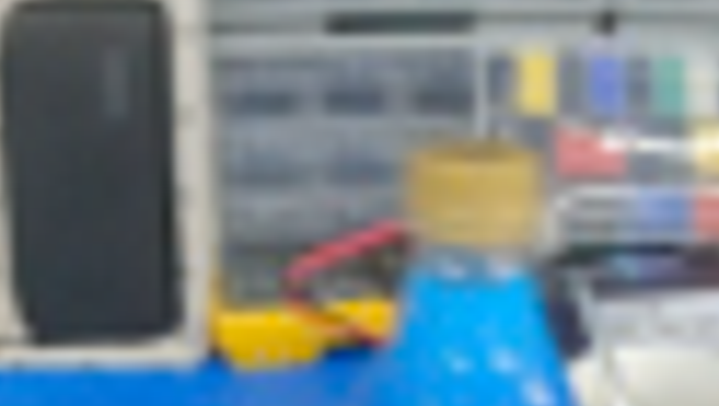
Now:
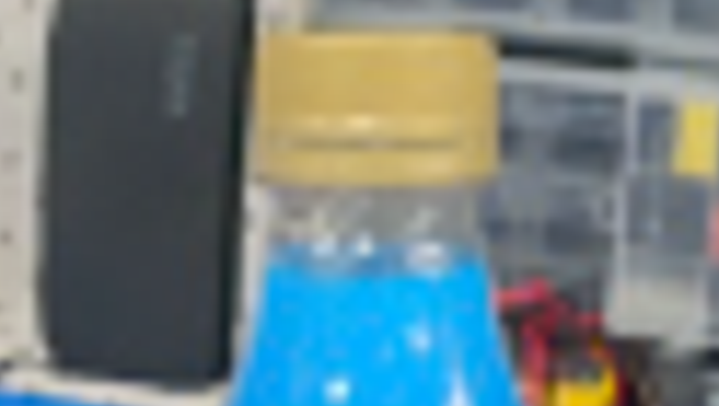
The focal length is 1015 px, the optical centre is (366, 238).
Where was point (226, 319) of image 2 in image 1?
[168, 277]
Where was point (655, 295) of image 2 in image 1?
hidden
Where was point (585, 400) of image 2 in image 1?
hidden
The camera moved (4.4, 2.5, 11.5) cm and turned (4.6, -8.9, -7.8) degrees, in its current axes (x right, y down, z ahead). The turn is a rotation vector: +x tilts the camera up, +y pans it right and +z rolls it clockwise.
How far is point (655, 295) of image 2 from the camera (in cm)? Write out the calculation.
Same point in image 1: hidden, so can't triangulate
Depth: about 50.2 cm
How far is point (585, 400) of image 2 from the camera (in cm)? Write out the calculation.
Same point in image 1: hidden, so can't triangulate
Depth: about 48.8 cm
